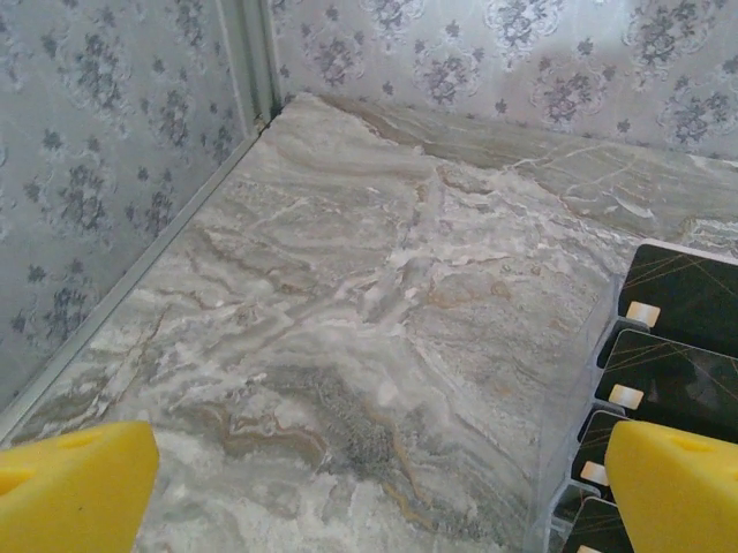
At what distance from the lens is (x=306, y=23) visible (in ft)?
1.458

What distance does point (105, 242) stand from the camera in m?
0.337

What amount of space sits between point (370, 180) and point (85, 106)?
0.210m

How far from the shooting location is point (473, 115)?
0.459 metres

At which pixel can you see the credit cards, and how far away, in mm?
(677, 302), 176 mm

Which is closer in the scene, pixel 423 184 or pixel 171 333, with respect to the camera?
pixel 171 333

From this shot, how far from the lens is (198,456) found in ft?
0.751

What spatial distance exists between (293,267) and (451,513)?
7.19 inches

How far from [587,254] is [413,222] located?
130 millimetres

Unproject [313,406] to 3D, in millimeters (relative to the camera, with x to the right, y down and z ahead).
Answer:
(-34, 71, 248)

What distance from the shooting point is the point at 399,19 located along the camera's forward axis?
418mm

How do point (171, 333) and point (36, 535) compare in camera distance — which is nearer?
point (36, 535)

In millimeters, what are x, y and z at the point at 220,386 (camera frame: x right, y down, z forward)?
(-87, 62, 255)

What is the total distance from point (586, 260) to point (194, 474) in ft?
0.939

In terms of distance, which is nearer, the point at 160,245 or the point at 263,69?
the point at 160,245

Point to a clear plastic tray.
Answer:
[577, 403]

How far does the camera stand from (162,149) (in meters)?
0.375

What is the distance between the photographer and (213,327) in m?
0.282

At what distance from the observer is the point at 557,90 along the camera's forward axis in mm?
420
